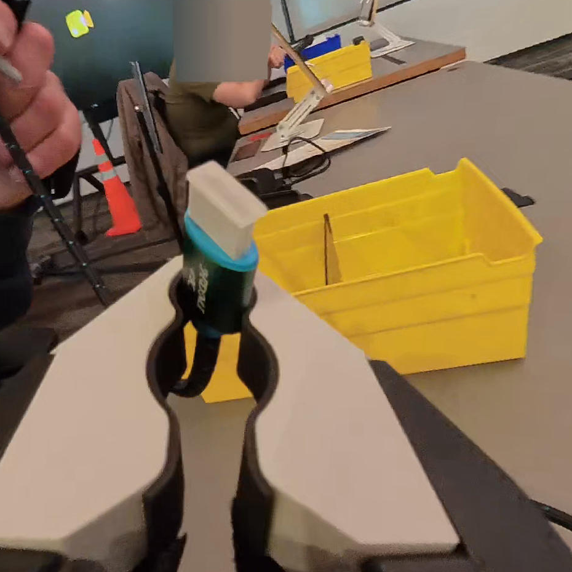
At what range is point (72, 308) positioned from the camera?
2.657 meters

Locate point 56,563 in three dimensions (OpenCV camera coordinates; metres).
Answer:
(-0.029, 0.035, 0.056)

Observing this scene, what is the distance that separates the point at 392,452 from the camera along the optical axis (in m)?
0.078

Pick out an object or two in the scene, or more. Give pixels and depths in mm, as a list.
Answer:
- yellow bin [417,270]: 365 mm

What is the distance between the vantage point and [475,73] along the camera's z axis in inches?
57.79

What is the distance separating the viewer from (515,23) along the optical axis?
4.779 metres

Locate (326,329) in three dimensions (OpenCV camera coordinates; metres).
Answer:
(0.007, 0.010, 0.105)

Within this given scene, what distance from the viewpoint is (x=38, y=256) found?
3747 millimetres

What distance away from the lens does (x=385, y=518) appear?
0.222 feet

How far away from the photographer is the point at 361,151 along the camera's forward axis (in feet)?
3.647

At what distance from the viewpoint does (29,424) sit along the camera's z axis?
73mm
